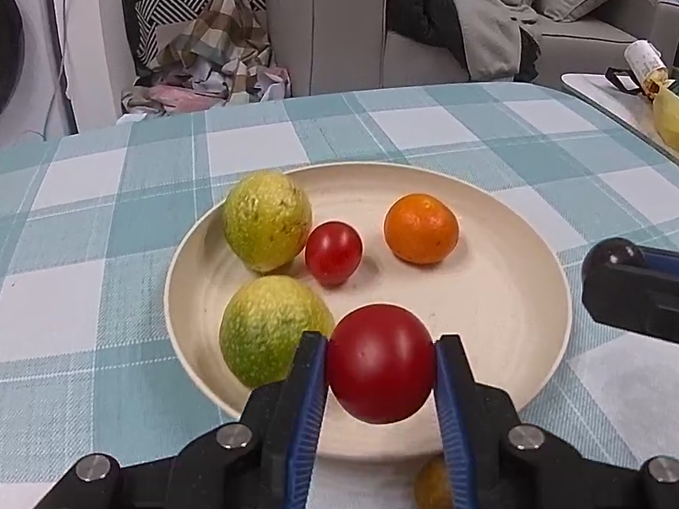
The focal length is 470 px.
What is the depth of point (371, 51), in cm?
123.1
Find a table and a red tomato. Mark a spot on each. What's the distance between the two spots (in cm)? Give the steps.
Table: pixel (34, 296), depth ≈ 25.7 cm
Red tomato: pixel (380, 373), depth ≈ 10.9 cm
Gap across the image ≈ 23.7 cm
Depth gap = 25.7 - 10.9 = 14.8 cm
Straight-line distance = √(gap across the image² + depth gap²) = √(23.7² + 14.8²) = 27.9 cm
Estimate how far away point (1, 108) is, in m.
1.06
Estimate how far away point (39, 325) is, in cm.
23.8
